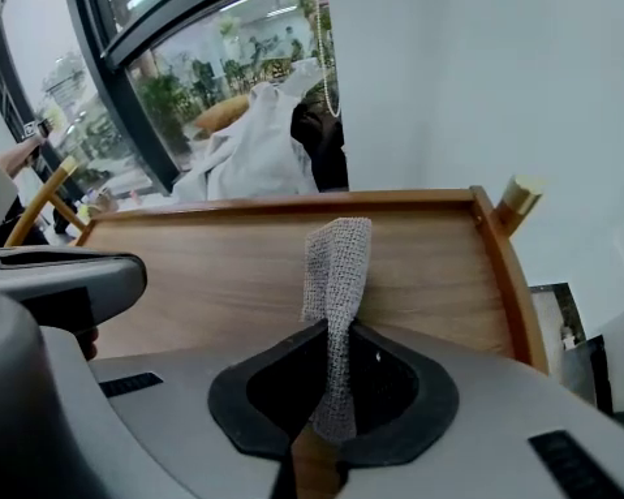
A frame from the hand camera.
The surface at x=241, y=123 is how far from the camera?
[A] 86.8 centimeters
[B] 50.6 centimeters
B
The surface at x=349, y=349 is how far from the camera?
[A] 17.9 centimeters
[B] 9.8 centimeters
B
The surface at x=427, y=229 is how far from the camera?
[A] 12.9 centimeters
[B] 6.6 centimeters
A
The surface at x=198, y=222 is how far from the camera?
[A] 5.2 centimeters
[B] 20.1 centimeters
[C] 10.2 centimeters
B
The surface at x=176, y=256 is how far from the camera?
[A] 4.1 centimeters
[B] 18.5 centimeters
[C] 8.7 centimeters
B
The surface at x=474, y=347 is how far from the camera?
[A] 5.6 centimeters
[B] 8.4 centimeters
B
